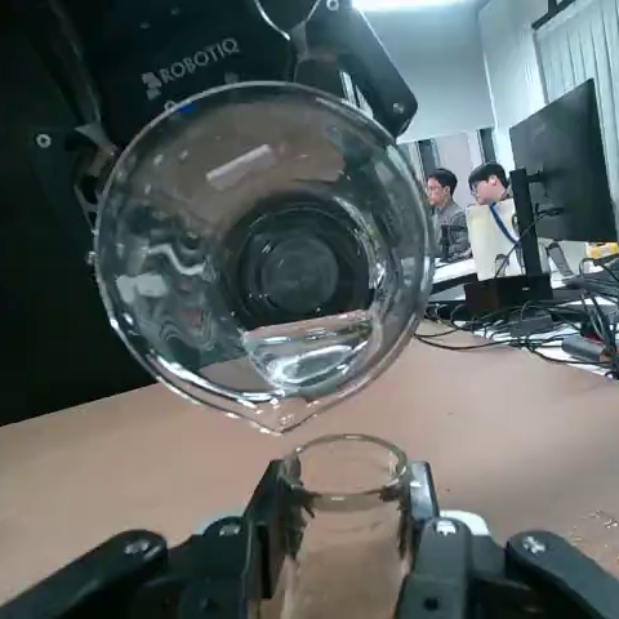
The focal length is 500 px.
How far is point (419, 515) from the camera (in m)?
0.12
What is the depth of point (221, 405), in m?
0.20
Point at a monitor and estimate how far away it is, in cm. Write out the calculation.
Position in the image: (559, 160)
Edge pixels: (550, 101), (572, 240)
Apparent span = √((572 − 550)² + (240 − 101)²) = 141 px
Actual span ≈ 31.9 cm
Distance = focal length × actual span ÷ apparent span = 500 × 31.9 ÷ 141 = 113.1 cm
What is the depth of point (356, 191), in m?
0.20
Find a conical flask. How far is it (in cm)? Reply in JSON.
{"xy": [346, 517], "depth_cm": 12.0}
